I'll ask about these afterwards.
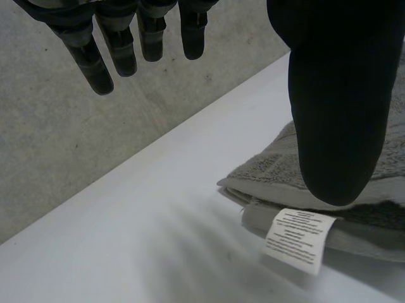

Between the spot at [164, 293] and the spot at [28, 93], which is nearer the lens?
The spot at [164, 293]
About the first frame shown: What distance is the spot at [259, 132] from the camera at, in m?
~0.429 m
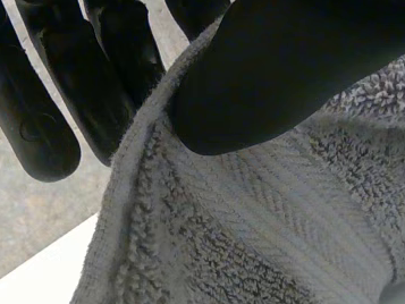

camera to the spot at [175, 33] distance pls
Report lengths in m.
~0.685 m
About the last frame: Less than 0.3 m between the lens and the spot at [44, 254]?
Nope
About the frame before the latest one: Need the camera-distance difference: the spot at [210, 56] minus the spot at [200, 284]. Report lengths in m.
~0.552 m
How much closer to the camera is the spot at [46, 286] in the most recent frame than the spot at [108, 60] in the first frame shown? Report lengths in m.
0.124 m
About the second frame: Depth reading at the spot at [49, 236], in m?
~0.632 m
